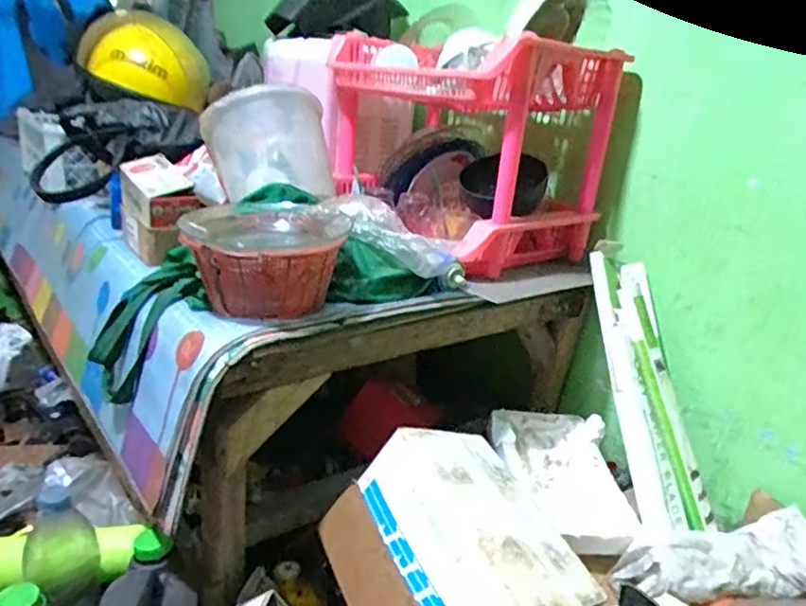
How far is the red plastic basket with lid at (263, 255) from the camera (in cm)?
74.4
